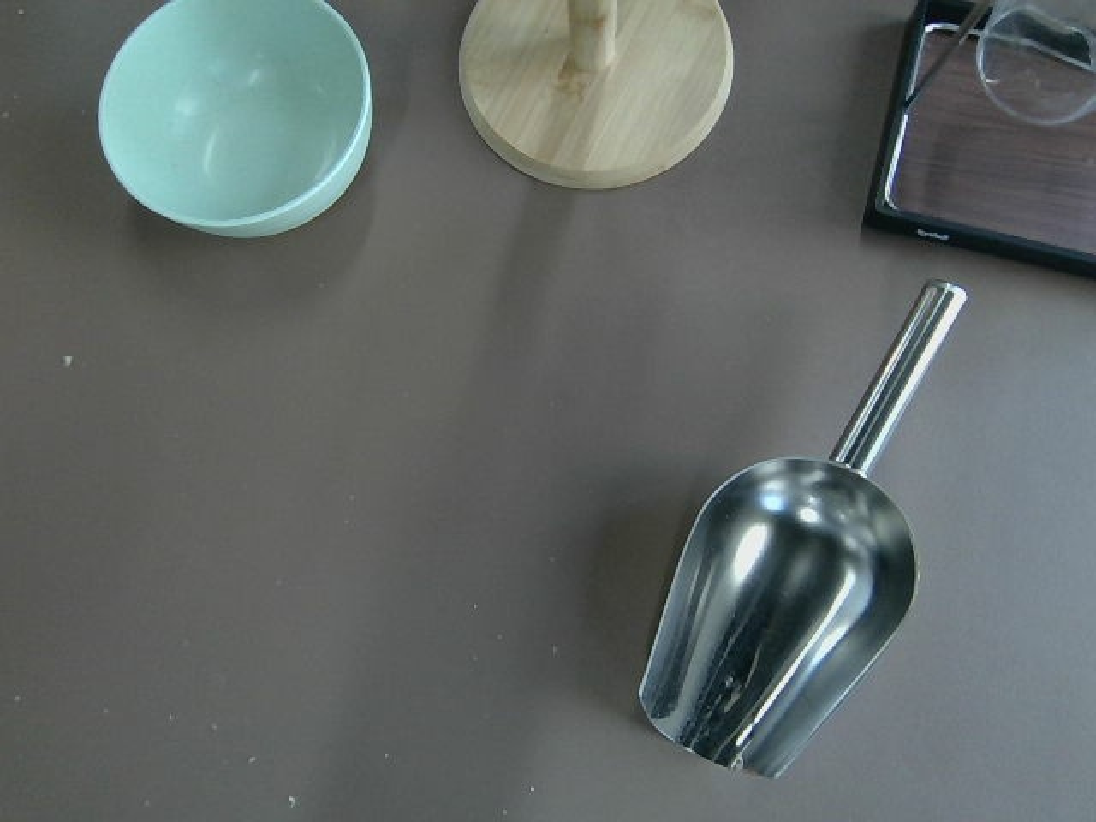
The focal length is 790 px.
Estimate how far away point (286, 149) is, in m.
0.431
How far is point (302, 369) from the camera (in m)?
0.412
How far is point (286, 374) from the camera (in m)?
0.412
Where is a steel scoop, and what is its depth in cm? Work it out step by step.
Position in the image: (780, 608)
Edge pixels: (692, 751), (961, 290)
Size in pixels = sqrt((961 - 692)**2 + (751 - 290)**2) = 534 px
Physical size ~ 23.5 cm
Depth = focal length * physical size / size in pixels = 790 * 23.5 / 534 = 34.8 cm
